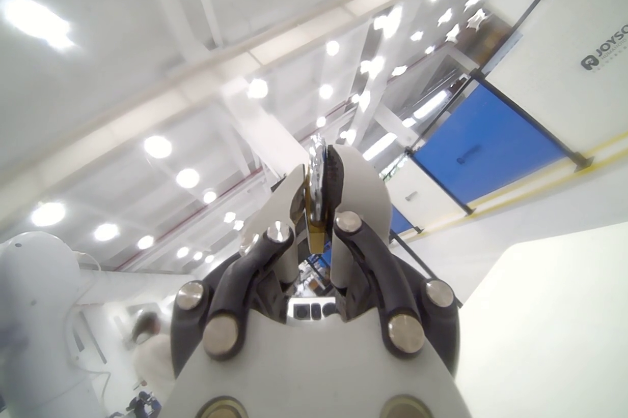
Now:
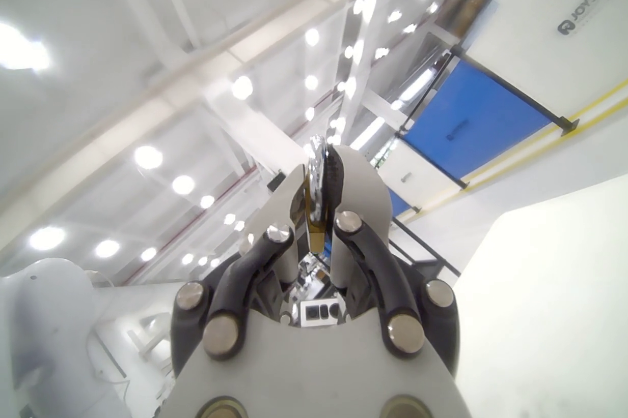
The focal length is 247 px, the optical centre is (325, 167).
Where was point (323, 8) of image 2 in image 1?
[346, 20]
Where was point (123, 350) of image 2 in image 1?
[107, 336]
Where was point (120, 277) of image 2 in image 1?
[114, 262]
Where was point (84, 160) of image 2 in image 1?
[94, 142]
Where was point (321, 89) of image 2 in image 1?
[335, 99]
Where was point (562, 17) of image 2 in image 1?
[586, 52]
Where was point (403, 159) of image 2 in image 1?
[410, 177]
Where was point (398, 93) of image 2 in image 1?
[411, 111]
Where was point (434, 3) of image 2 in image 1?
[455, 27]
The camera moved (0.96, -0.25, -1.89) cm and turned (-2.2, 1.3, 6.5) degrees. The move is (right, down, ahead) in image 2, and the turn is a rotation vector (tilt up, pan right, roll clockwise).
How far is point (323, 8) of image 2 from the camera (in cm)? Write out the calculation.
Match in image 1: (346, 20)
Lens distortion: small
With the camera's turn undone = (346, 20) rotated by (2.2, -1.3, -6.5) degrees = (323, 6)
Parallax in y = 6 - 8 = -2 px, too small to triangulate
Estimated depth ≈ 325.8 cm
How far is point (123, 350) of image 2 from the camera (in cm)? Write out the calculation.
Match in image 1: (107, 336)
Lens distortion: too large to triangulate
Estimated depth ≈ 433.0 cm
